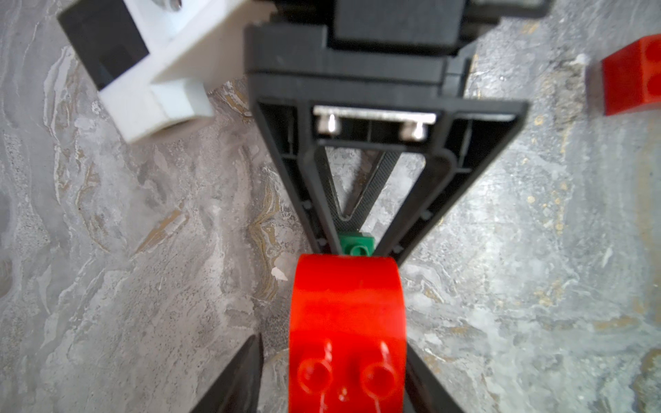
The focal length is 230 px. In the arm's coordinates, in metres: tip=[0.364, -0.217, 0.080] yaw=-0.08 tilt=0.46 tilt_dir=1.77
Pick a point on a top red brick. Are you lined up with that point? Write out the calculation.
Top red brick: pixel (345, 322)
Where the gripper would land: (324, 342)
Gap right in the image ≈ 0.010 m
Gap up in the image ≈ 0.020 m
Image right, in the arm's axes = (cos(yaw), sin(yaw)) = (cos(-0.08), sin(-0.08)) = (0.997, -0.080)
Image up, in the arm's axes = (-sin(yaw), cos(yaw)) = (0.080, 0.997)
Move = gap right × image right + gap up × image up = 0.010 × (0.997, -0.080) + 0.020 × (0.080, 0.997) = (0.012, 0.019) m
New position = tip + move = (0.364, -0.217) + (0.012, 0.019) = (0.376, -0.198) m
Distance to move = √(0.012² + 0.019²) = 0.022 m
Lined up (within 0.02 m)? 0.022 ≥ 0.02, so no
